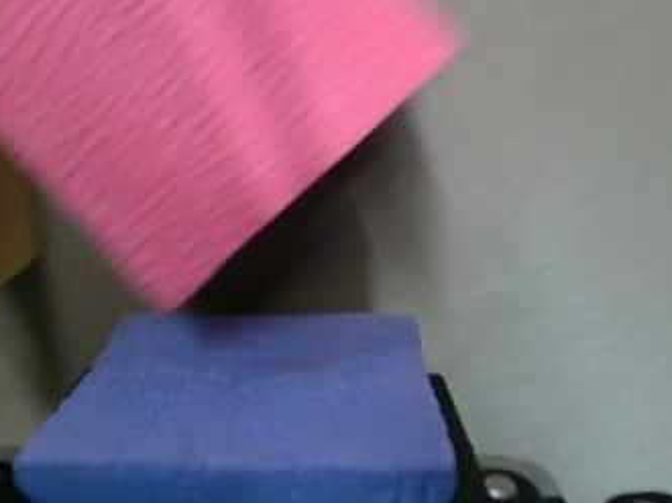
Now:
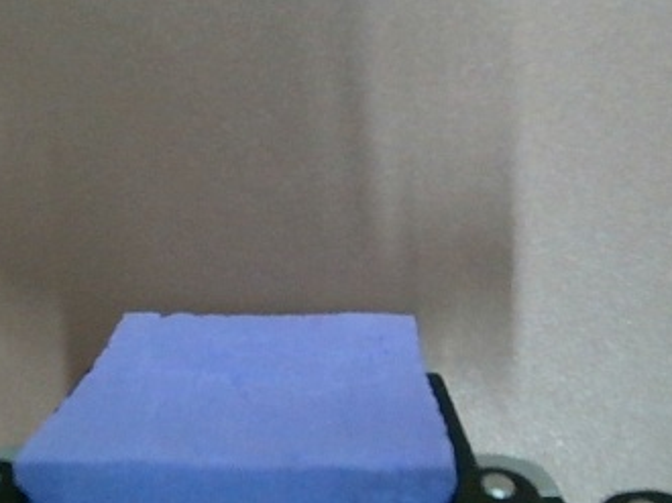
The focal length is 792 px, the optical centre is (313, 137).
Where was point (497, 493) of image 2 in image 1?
on the gripper
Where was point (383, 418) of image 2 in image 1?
moved
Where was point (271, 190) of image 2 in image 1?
out of view
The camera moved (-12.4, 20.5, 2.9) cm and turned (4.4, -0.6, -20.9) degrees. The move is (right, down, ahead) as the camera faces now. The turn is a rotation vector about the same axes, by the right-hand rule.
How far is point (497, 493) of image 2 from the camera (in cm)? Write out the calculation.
Same point in image 1: it moves with the camera, so can't triangulate
Depth ≈ 11.2 cm
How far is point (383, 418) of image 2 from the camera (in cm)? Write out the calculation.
Same point in image 1: it moved, so can't triangulate
Depth ≈ 12.0 cm
